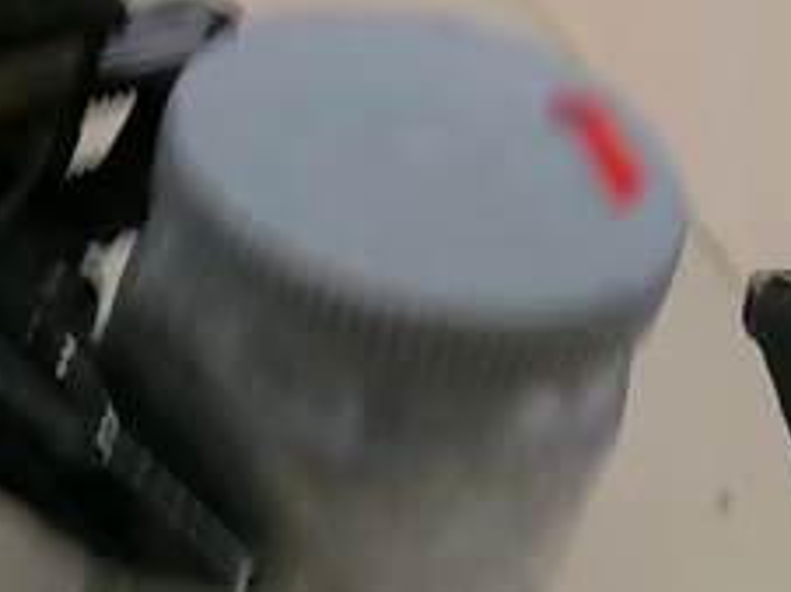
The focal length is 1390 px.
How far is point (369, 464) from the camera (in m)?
0.13
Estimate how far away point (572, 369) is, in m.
0.13
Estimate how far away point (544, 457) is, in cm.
13.7
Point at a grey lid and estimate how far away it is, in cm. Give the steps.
Pixel: (411, 180)
Edges: (165, 121), (679, 244)
Span in pixels = √((679 − 165)² + (244 − 121)²) = 529 px
Real span ≈ 5.1 cm
Distance = focal length × real span ÷ span in pixels = 1390 × 5.1 ÷ 529 = 13.4 cm
